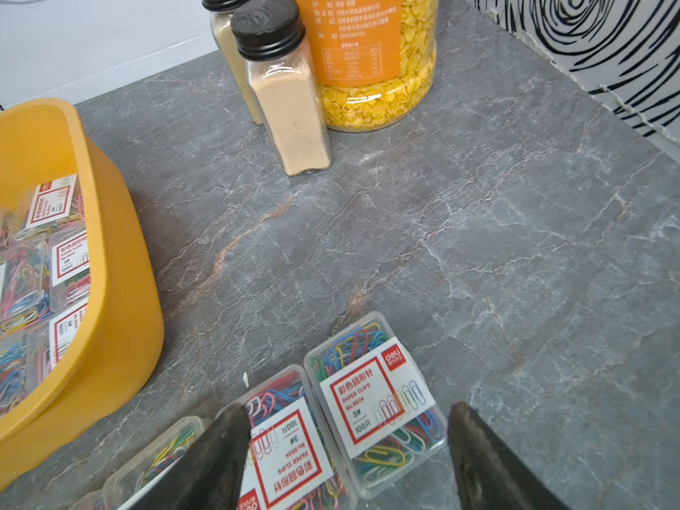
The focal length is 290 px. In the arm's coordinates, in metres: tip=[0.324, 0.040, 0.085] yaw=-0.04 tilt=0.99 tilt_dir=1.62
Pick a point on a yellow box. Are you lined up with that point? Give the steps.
Yellow box: pixel (32, 145)
Spot straight below the gripper: (363, 422)
Offset right in the image ≈ -0.272 m
Offset up in the image ≈ 0.185 m
Image right, in the arm's axes = (cos(yaw), sin(yaw)) = (cos(-0.04), sin(-0.04)) = (0.999, -0.040)
Image up, in the arm's axes = (-sin(yaw), cos(yaw)) = (0.040, 0.999)
Move = offset right * image right + offset up * image up = -0.272 * (0.999, -0.040) + 0.185 * (0.040, 0.999) = (-0.264, 0.196) m
New position = tip + move = (0.324, 0.040) + (-0.264, 0.196) = (0.060, 0.236) m
Length of the move = sqrt((-0.264)^2 + 0.196^2) = 0.329 m
Lined up (within 0.02 m)? 0.329 >= 0.02, so no
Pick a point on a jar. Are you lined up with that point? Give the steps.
Jar: pixel (375, 83)
Spot straight below the gripper: (363, 422)
Offset right in the image ≈ 0.014 m
Offset up in the image ≈ 0.216 m
Image right, in the arm's axes = (cos(yaw), sin(yaw)) = (cos(-0.04), sin(-0.04)) = (0.999, -0.040)
Image up, in the arm's axes = (-sin(yaw), cos(yaw)) = (0.040, 0.999)
Move = offset right * image right + offset up * image up = 0.014 * (0.999, -0.040) + 0.216 * (0.040, 0.999) = (0.023, 0.215) m
New position = tip + move = (0.324, 0.040) + (0.023, 0.215) = (0.347, 0.255) m
Length of the move = sqrt(0.023^2 + 0.215^2) = 0.216 m
Lined up (within 0.02 m)? 0.216 >= 0.02, so no
